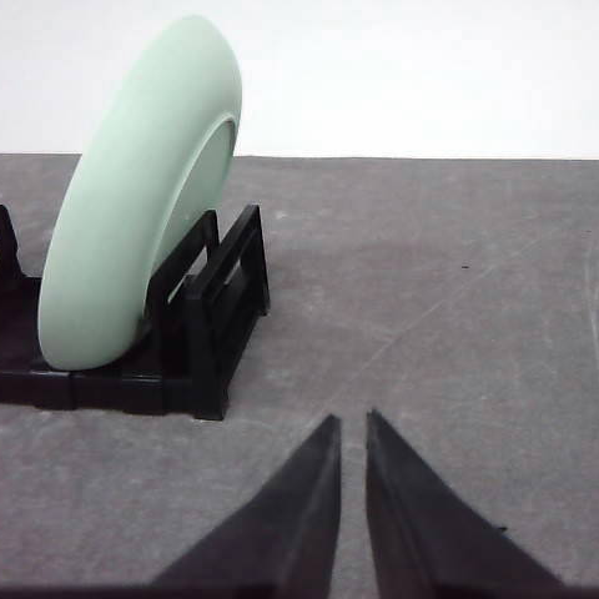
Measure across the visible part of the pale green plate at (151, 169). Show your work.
Physical span ≈ 17.5 cm
Opposite edges: (48, 360), (225, 41)
Span in pixels = √((225 − 48)² + (360 − 41)²) = 365 px
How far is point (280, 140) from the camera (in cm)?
70.0
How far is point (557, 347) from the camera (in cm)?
36.0
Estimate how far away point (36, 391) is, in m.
0.310
